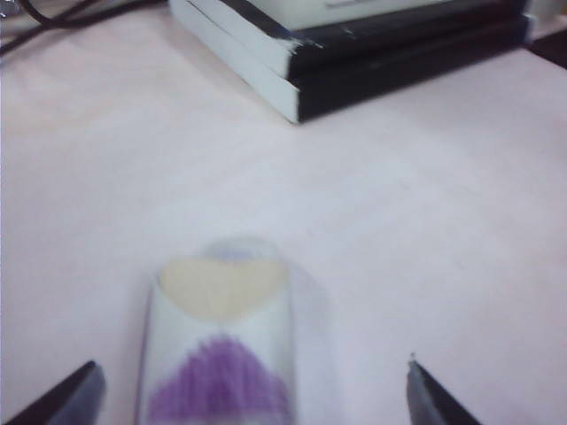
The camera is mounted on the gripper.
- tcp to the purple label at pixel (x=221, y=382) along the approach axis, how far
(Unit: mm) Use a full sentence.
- The approach depth from the fingertips to the purple label at pixel (x=221, y=382) is about 20mm.
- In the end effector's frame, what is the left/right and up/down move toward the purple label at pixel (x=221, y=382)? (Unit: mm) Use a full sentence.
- Aligning the claw with the purple label at pixel (x=221, y=382) in the gripper's own frame takes 12mm to the left and 28mm down.
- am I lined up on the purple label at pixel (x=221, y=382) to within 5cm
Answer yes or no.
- yes
